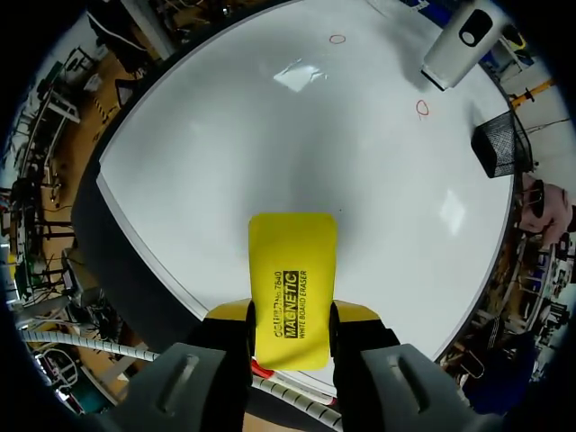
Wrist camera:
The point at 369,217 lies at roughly 17.0 centimetres from the camera.
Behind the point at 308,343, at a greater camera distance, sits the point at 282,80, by 8.2 centimetres.
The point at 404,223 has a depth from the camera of 17.1 centimetres.
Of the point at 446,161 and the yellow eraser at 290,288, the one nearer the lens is the yellow eraser at 290,288.
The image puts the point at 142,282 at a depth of 16.2 centimetres.
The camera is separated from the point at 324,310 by 8.9 centimetres.
